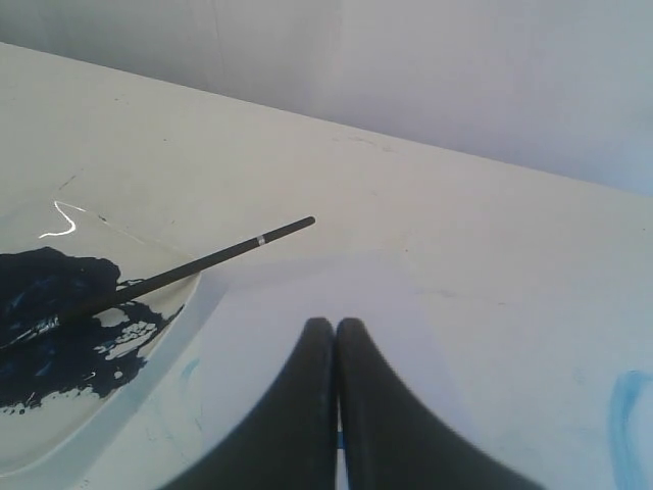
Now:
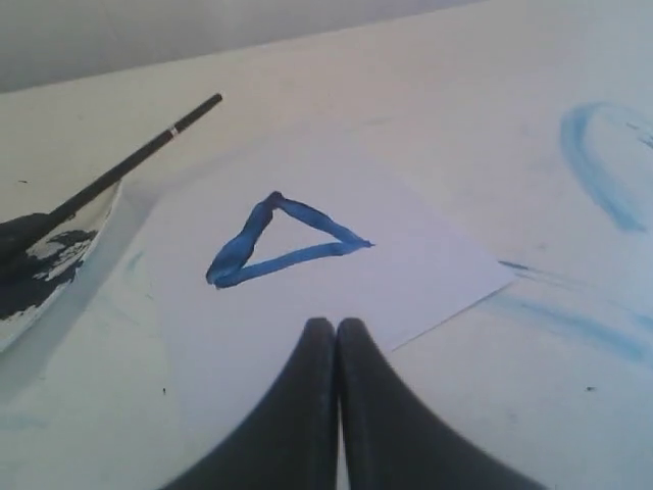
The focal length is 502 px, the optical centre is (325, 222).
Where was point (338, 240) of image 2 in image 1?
hidden
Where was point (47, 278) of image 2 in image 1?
[108, 356]
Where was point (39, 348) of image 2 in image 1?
[87, 443]
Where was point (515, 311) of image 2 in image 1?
out of view
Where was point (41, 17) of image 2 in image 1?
[162, 14]
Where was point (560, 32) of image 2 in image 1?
[642, 262]
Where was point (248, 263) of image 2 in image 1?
hidden
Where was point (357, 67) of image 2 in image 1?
[442, 210]
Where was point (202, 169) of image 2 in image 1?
[273, 277]
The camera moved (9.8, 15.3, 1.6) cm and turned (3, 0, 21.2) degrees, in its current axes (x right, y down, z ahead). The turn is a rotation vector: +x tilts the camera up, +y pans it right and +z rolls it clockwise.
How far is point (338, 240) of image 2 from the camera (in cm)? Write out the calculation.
In image 1: hidden, so can't triangulate
Depth by eye ≈ 38.2 cm
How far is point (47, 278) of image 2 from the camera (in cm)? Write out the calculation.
In image 1: (108, 356)
Lens distortion: small
Corrected for the turn = (108, 356) rotated by (-3, 0, -21.2) degrees = (173, 455)
Parallax in y = 455 - 278 = 177 px
Pixels from centre = 455 - 222 = 233 px
Depth = (focal length × move down - pixels from centre × move ahead) / parallax = (502 × 15.3 - 233 × 1.6) / 177 = (7680.6 - 372.8) / 177 = 7307.8 / 177 = 41.3 cm
